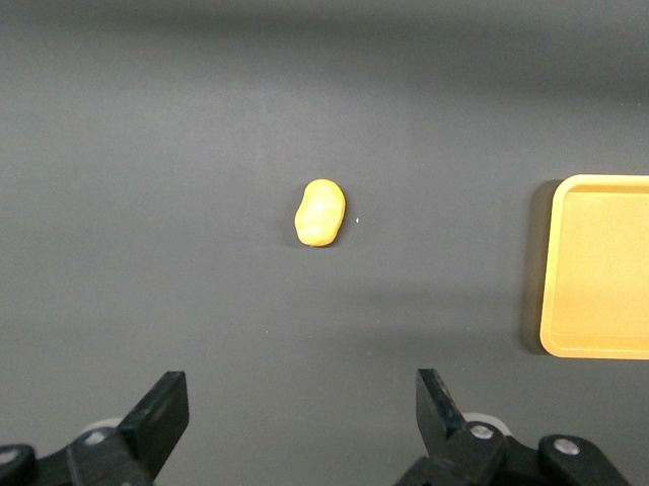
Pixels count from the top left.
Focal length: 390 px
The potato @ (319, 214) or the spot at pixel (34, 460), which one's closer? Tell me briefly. The spot at pixel (34, 460) is the nearer one.
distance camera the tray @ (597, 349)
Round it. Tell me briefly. Maybe 56 centimetres.
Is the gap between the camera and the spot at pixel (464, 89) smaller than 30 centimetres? no
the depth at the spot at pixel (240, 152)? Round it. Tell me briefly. It's about 57 centimetres away.
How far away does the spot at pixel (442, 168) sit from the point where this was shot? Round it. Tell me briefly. Looks like 56 centimetres.
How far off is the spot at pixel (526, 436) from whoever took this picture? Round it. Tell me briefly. It's 61 centimetres away.
